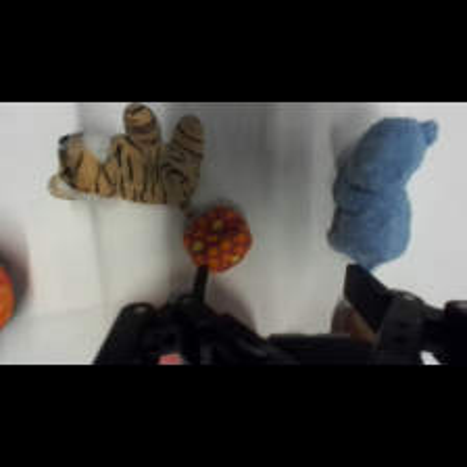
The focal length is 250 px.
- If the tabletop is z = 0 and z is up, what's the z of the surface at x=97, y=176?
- Approx. 37 mm
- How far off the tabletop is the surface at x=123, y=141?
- Approx. 81 mm
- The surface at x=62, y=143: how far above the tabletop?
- Approx. 43 mm
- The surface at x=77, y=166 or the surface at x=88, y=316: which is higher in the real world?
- The surface at x=77, y=166
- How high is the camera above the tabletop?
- Approx. 290 mm
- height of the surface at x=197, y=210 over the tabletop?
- Approx. 0 mm
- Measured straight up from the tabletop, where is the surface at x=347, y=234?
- Approx. 33 mm
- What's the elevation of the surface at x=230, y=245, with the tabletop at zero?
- Approx. 48 mm
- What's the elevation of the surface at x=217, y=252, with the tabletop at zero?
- Approx. 48 mm
